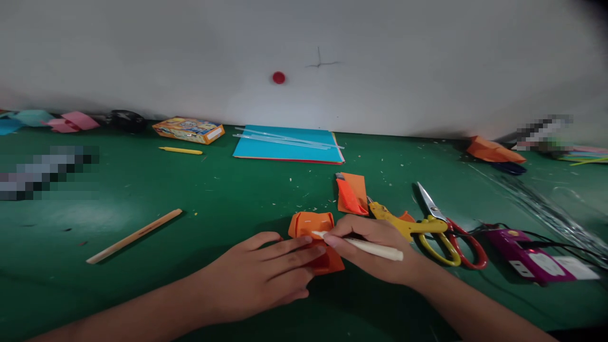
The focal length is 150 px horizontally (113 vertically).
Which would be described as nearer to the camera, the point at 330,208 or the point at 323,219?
the point at 323,219

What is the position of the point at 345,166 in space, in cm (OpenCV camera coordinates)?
(13.1, -2.3, 42.8)

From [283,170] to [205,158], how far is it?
0.679 ft

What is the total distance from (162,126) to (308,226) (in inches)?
19.66

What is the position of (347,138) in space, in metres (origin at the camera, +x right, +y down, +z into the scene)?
(0.180, -0.168, 0.557)

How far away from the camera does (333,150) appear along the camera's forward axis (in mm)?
471

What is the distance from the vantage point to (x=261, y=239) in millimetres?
189

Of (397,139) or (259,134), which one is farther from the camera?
(397,139)

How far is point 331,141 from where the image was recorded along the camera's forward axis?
0.511 metres

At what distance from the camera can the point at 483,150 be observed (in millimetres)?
524

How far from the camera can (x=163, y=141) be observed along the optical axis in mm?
429

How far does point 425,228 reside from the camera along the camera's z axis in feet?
0.920

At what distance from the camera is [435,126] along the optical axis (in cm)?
58.2

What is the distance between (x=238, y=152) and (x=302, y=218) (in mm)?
302

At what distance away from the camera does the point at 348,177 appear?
1.273 feet

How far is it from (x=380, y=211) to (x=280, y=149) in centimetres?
32.5

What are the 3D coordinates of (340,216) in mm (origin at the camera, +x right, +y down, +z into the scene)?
(85, 118, 311)

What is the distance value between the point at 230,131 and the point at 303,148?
9.85 inches

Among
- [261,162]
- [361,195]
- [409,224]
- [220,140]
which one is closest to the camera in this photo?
[409,224]

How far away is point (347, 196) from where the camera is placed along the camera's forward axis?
329mm

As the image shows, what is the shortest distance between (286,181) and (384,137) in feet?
1.572

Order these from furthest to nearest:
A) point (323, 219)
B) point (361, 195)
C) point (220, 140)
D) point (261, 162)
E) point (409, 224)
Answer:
point (220, 140) > point (261, 162) > point (361, 195) > point (409, 224) > point (323, 219)

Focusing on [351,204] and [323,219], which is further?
[351,204]
